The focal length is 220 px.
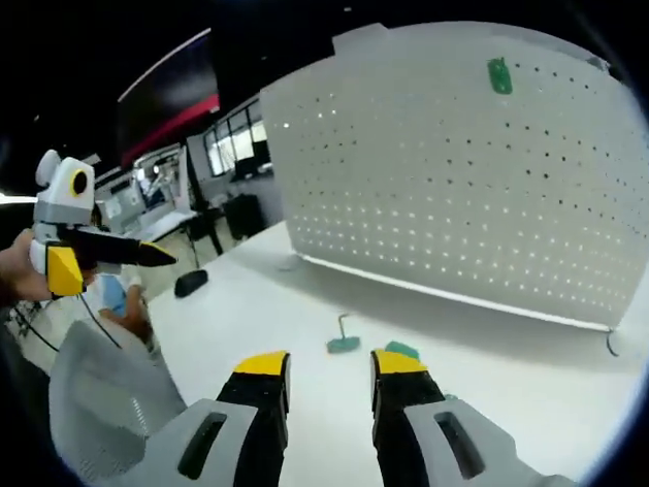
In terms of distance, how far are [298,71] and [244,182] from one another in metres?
2.650

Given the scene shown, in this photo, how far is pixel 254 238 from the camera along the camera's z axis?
65.6cm

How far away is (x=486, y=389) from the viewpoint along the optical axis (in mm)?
150

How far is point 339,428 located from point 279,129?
1.473 ft

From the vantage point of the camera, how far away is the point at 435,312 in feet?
0.914

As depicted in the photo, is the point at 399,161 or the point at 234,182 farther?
the point at 234,182

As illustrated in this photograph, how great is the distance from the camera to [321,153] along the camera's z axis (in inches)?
12.88

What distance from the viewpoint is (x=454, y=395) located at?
0.159 meters

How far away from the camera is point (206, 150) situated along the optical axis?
4.851m

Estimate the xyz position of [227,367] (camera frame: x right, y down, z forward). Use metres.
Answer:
(-0.137, 0.172, 0.248)

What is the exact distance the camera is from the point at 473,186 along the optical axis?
210mm

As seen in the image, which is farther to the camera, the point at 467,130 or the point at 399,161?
the point at 399,161

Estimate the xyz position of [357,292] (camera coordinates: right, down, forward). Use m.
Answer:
(0.055, 0.082, 0.356)

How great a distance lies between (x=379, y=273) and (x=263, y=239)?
15.29 inches

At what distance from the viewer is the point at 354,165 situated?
303 millimetres

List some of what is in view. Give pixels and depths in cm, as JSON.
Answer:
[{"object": "white perforated mounting plate", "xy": [460, 191], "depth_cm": 22.4}]

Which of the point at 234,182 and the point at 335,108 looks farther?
the point at 234,182

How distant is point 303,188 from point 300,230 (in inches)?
3.77
